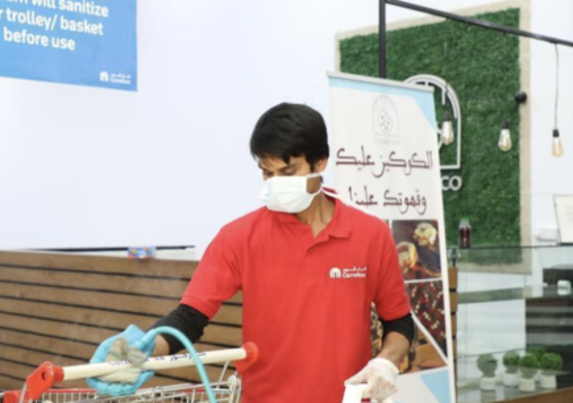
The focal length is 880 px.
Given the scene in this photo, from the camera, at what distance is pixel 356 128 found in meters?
3.81

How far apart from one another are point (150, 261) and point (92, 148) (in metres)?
4.80

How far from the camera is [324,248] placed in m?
2.05

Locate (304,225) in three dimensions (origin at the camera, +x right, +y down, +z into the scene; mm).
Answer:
(43, 58, 2079)

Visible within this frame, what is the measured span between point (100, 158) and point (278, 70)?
269 cm

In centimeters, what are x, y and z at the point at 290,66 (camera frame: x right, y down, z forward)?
(3, -121, 788)

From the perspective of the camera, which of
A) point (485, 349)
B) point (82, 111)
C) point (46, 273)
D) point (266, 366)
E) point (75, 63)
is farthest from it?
point (82, 111)

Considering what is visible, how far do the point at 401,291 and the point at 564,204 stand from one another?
412 cm

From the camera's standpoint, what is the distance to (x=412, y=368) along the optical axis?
3942mm

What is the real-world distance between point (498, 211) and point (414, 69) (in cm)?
136

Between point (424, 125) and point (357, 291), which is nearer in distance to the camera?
point (357, 291)

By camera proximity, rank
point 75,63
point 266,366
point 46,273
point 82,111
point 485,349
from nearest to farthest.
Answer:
point 266,366, point 75,63, point 485,349, point 46,273, point 82,111

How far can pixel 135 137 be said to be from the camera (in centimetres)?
932

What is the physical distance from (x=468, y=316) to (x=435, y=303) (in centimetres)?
58

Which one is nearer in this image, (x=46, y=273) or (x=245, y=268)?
(x=245, y=268)

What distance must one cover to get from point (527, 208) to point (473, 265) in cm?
209

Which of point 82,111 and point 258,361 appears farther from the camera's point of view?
point 82,111

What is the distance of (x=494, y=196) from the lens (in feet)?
22.1

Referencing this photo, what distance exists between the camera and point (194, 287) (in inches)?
80.1

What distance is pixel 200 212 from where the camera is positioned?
28.1 feet

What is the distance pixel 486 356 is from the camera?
4703 mm

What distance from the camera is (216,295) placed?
2038 millimetres

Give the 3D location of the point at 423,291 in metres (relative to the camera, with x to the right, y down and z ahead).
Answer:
(0.61, 0.41, 4.01)
